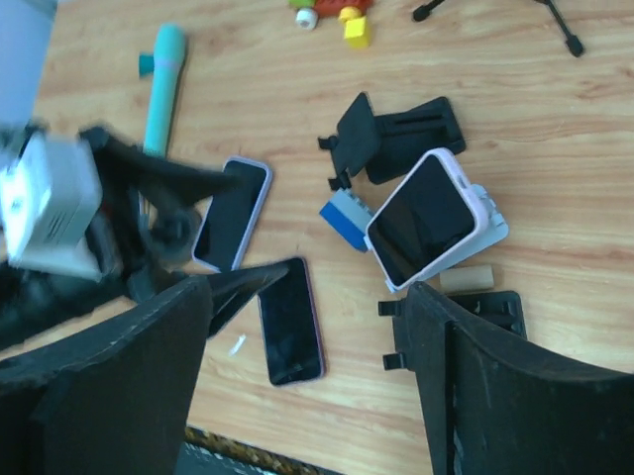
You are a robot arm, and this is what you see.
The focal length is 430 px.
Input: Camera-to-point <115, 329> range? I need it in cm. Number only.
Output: 9.7
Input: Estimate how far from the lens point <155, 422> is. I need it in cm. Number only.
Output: 10.4
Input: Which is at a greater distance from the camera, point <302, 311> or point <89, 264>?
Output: point <302, 311>
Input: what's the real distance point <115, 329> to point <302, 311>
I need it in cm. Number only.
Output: 40.8
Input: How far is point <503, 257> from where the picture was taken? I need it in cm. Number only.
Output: 42.6
